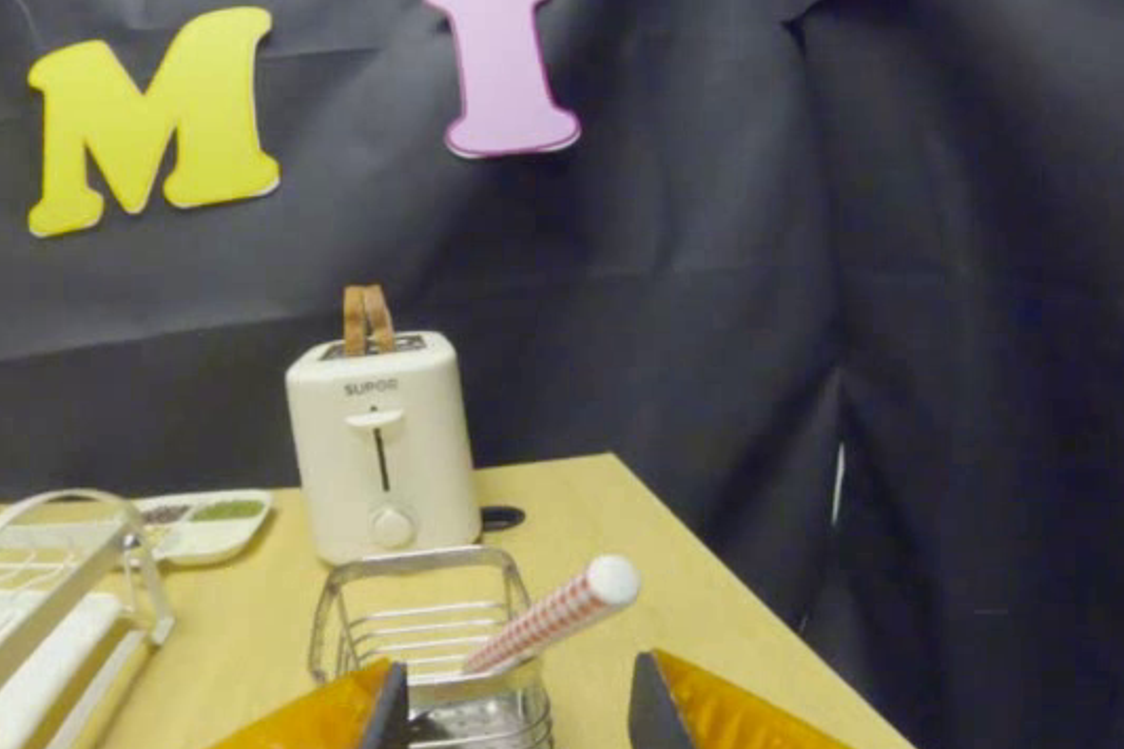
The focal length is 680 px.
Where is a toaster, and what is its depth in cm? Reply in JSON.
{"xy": [376, 401], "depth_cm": 44.2}
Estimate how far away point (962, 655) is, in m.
0.593
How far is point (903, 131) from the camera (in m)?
0.614
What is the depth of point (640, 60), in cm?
76.9
